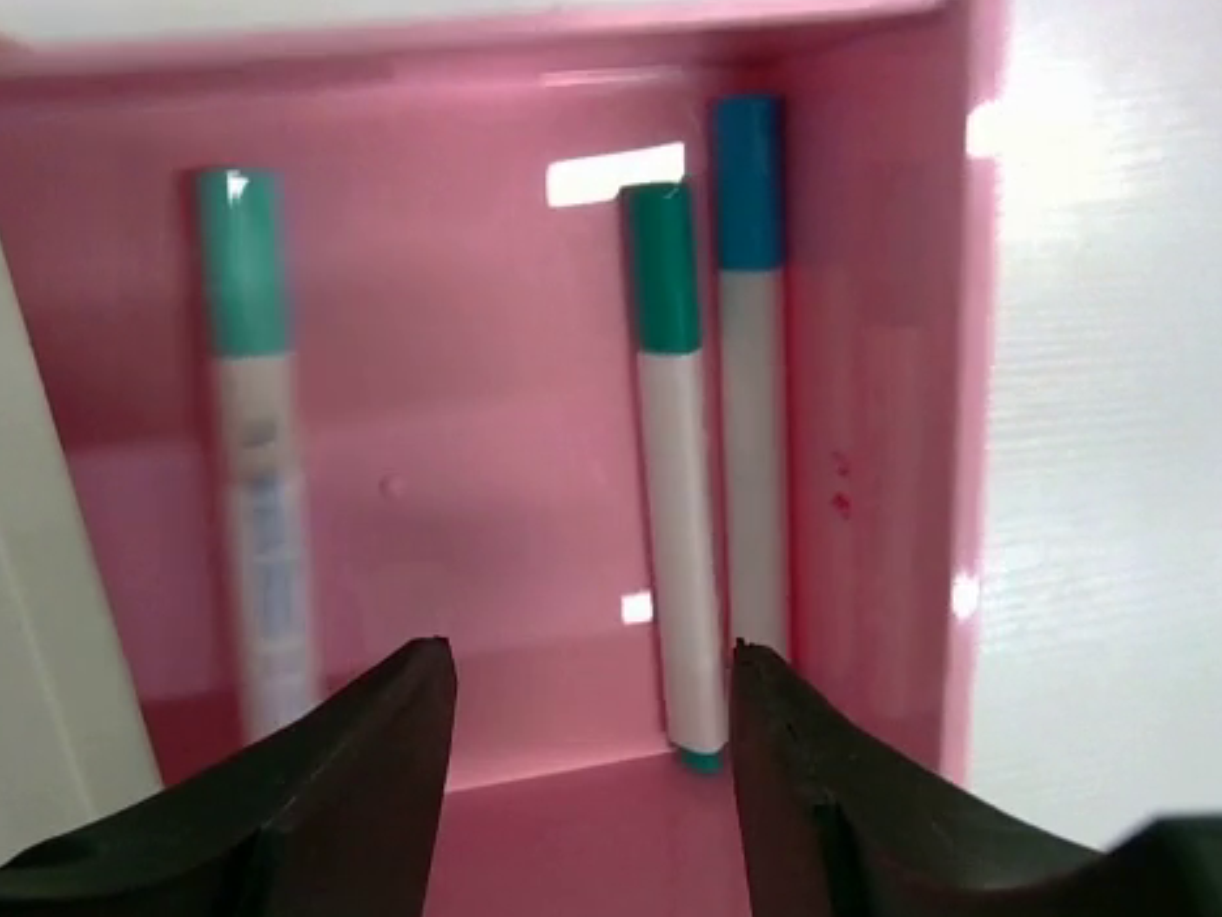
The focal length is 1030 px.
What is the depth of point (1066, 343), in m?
0.297
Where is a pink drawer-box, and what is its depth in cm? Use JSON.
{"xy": [458, 304], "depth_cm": 18.7}
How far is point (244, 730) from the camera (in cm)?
21.0
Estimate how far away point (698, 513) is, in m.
0.202
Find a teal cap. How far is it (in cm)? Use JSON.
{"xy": [238, 199], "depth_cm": 17.3}
